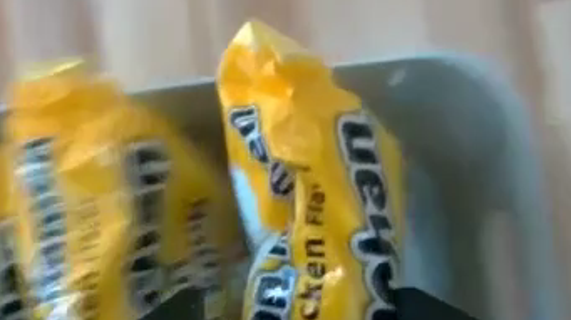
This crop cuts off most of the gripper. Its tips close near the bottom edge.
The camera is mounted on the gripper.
Operator: Would the jaws have to travel up or down in the wrist-cam image to be aimed directly at the yellow Maruchan packet?
Robot: Per the wrist feed, pointing the jaws at the yellow Maruchan packet needs a move up.
